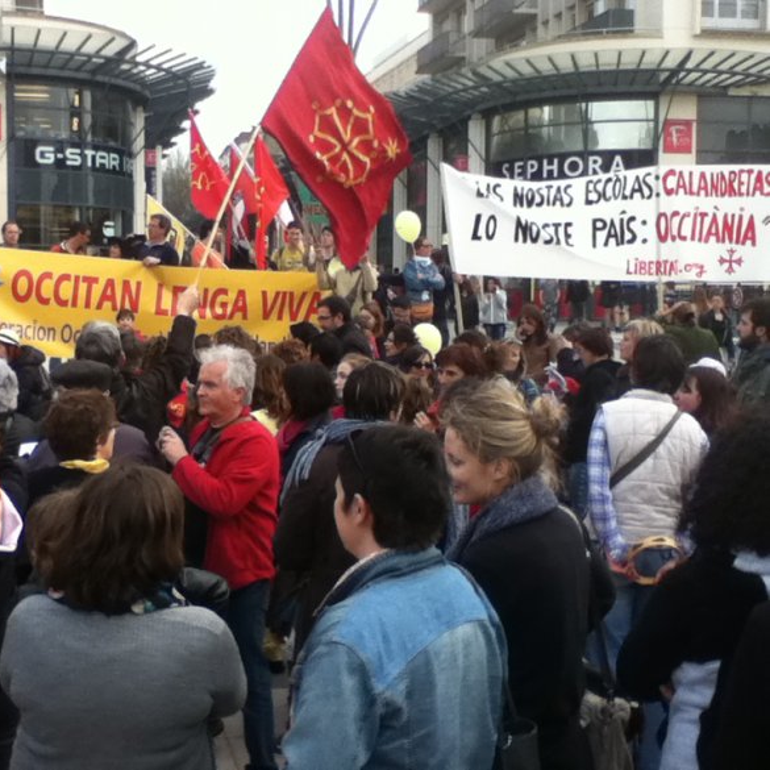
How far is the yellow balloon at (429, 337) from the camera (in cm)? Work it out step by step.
Opposite edges: (415, 325), (441, 348)
Real size ≈ 30.9 cm
Size in pixels = √((441 − 415)² + (348 − 325)²) = 35 px
Focal length ≈ 1290 px
Distance from the camera = focal length × real size ÷ size in pixels = 1290 × 30.9 ÷ 35 = 1138.9 cm
